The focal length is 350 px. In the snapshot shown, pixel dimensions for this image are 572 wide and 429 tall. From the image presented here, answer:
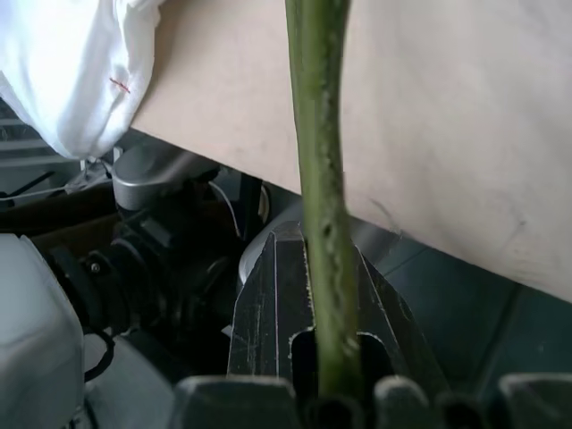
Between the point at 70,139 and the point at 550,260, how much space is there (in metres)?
0.286

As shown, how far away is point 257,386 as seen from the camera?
0.048m

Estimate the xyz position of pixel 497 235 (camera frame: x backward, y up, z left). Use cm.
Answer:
(-10.8, -0.6, -6.6)

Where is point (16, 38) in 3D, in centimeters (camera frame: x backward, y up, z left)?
(-26.4, 13.3, 20.1)

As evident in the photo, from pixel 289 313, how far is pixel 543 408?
0.038 metres

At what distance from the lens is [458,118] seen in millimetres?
105

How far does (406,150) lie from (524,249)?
1.82 inches

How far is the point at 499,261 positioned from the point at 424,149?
4.2 centimetres

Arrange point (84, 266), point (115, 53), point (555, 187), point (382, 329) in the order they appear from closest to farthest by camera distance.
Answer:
point (382, 329), point (555, 187), point (115, 53), point (84, 266)

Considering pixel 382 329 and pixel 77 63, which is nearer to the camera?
pixel 382 329

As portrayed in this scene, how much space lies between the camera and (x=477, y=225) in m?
0.110

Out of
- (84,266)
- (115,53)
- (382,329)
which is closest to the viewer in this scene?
(382,329)

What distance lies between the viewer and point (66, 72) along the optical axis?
0.741ft

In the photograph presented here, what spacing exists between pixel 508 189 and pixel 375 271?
0.059m

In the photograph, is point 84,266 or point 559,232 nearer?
point 559,232

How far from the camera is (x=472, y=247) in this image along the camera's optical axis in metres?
0.113

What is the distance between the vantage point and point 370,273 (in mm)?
70

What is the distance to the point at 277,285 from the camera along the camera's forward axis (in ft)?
0.219

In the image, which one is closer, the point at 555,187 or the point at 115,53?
the point at 555,187

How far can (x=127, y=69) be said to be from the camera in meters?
0.193

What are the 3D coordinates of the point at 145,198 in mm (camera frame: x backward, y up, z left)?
(-362, 16, 140)

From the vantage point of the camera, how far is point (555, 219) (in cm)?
9.7

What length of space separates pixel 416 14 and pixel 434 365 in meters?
0.097
